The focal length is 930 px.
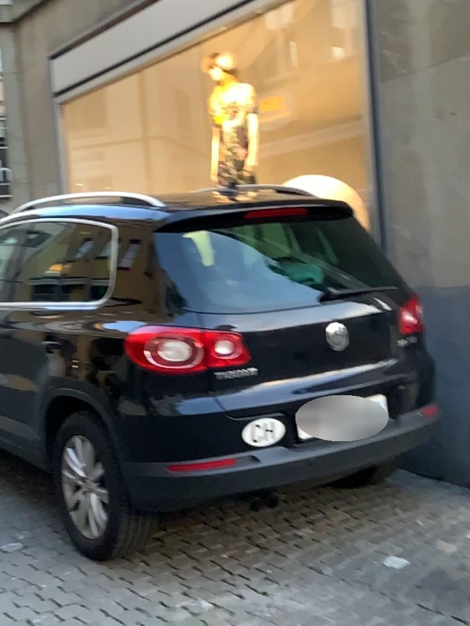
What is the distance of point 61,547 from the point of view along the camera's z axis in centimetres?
428

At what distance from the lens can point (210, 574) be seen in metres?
3.94

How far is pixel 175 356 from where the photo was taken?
3.81 metres

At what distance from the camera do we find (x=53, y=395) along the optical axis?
4.54m

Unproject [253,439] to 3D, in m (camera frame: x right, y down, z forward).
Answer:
(0.08, 0.52, 3.83)

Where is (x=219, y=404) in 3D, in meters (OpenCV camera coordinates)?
(-0.06, 0.37, 3.77)

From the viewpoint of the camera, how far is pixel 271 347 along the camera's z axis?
3941 millimetres

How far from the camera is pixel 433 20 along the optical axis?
4.96 m

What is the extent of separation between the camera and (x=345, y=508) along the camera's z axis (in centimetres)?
470

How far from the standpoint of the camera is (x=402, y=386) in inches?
168

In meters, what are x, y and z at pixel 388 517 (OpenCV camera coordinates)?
(0.75, 1.00, 4.56)

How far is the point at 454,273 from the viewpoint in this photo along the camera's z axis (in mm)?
4932
